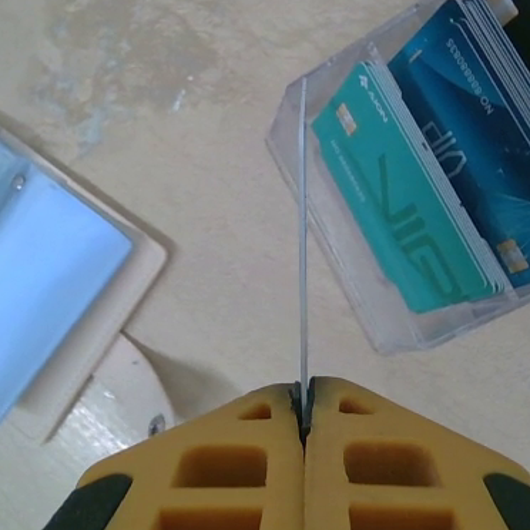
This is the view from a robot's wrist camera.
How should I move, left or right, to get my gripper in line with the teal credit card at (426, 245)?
Right, judging by the image.
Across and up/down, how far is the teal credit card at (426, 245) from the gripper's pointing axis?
Move 4.0 centimeters to the right and 2.6 centimeters down.
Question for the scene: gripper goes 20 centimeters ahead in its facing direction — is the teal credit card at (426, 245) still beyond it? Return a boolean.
false
